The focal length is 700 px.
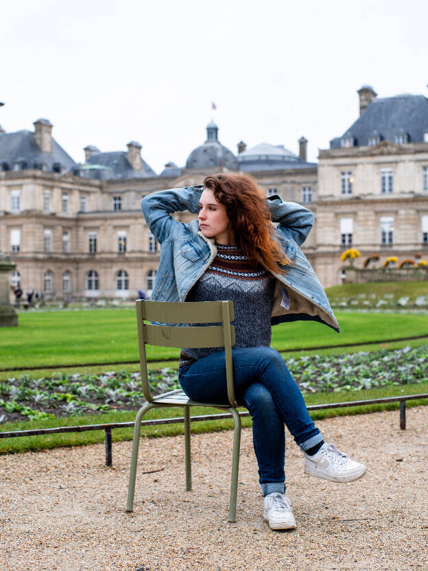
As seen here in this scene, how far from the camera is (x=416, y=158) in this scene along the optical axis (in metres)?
51.0

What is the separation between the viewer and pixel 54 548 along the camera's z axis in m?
3.22

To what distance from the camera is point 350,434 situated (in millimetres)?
5781

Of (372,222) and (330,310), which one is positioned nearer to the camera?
(330,310)

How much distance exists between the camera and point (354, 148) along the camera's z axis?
171ft

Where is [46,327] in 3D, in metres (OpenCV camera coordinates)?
(-4.75, 1.18, 19.77)

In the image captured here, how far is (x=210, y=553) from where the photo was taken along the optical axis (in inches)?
123

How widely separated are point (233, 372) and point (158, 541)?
35.8 inches

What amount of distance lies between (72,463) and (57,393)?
2920mm

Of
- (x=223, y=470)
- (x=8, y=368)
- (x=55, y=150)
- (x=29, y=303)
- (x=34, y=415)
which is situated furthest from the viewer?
(x=55, y=150)

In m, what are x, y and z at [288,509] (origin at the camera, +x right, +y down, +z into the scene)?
(0.37, 1.11, 3.46)

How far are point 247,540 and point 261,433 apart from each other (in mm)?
538

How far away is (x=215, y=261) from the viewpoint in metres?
3.94

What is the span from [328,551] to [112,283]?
58482mm

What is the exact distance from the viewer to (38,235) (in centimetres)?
5897

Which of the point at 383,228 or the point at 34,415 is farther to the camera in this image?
the point at 383,228

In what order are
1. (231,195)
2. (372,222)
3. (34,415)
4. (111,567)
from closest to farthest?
(111,567)
(231,195)
(34,415)
(372,222)

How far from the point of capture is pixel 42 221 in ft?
194

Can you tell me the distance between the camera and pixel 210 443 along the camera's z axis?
5.46m

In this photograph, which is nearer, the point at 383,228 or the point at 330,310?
the point at 330,310

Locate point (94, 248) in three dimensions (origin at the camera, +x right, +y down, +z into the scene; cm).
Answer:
(-1063, -332, 6191)

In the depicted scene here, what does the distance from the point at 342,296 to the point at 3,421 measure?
104ft

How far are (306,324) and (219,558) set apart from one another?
1693cm
